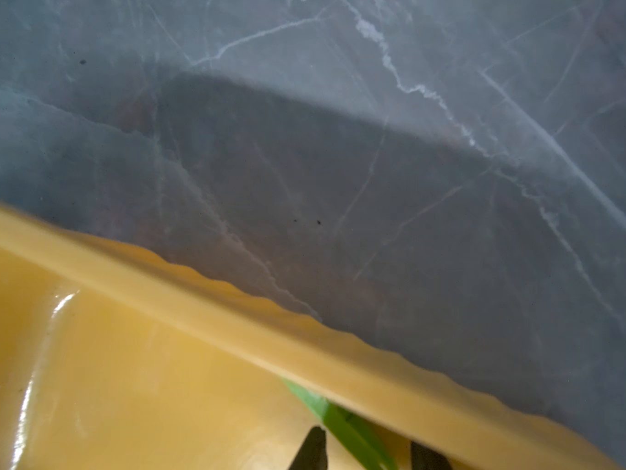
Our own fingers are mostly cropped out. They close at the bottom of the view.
in-plane offset from the gripper's centerline to the green clothespin near (343, 423) (cm; count right and down as positive)	(-0.5, +0.0)
gripper advance to level with the green clothespin near (343, 423) (cm)	0.7
